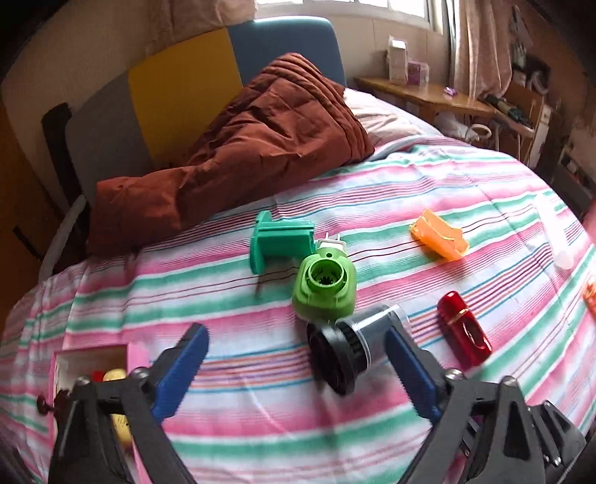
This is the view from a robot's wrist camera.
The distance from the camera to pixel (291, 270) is 0.228 meters.
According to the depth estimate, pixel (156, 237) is 0.269 meters from the camera.
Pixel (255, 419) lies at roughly 0.144 meters from the camera.
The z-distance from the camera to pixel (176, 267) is 0.247 meters.
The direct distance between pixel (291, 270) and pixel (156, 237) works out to 0.193 meters.
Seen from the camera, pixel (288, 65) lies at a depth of 0.352 meters.
